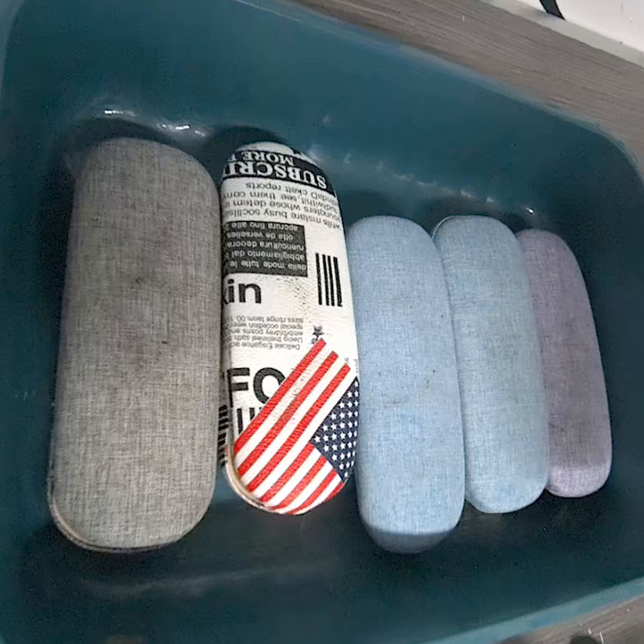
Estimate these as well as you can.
Q1. Width of the flag newspaper-print case at x=285, y=276 greater than 100 mm? Yes or no?
A1. No

Q2. The grey felt case at x=139, y=347 — depth?
A2. 197 mm

Q3. Tell me the distance from the viewpoint to the flag newspaper-print case at x=285, y=276.
A3. 230 mm

Q4. Figure out the length of the flag newspaper-print case at x=285, y=276.
A4. 157 mm

Q5. Roughly how long would you say the grey felt case at x=139, y=347 is?
A5. 152 mm

